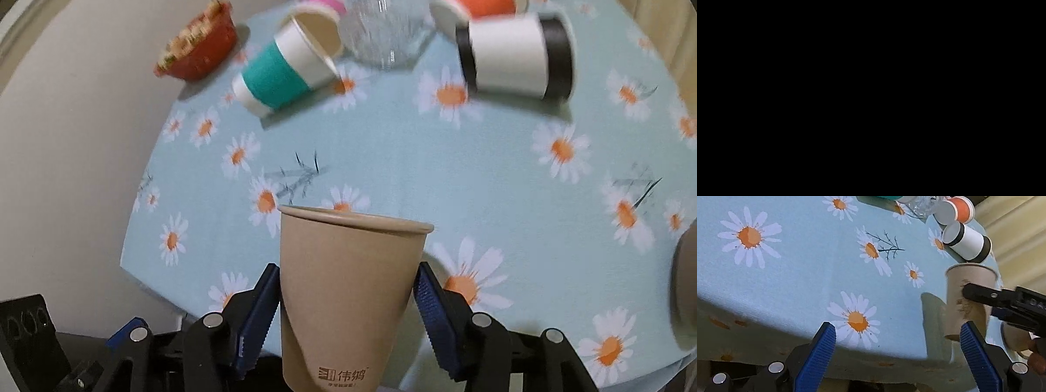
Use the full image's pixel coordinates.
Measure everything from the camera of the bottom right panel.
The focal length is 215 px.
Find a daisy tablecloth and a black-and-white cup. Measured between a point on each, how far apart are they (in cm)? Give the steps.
Daisy tablecloth: pixel (753, 219), depth ≈ 16.8 cm
Black-and-white cup: pixel (968, 247), depth ≈ 41.8 cm
Gap across the image ≈ 28.1 cm
Depth gap = 41.8 - 16.8 = 25.0 cm
Straight-line distance = sqrt(gap across the image^2 + depth gap^2) = sqrt(28.1^2 + 25.0^2) = 37.6 cm
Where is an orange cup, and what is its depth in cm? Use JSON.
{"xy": [956, 210], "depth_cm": 43.4}
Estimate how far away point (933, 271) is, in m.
0.353
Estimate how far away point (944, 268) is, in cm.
38.8
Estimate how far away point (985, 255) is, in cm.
42.8
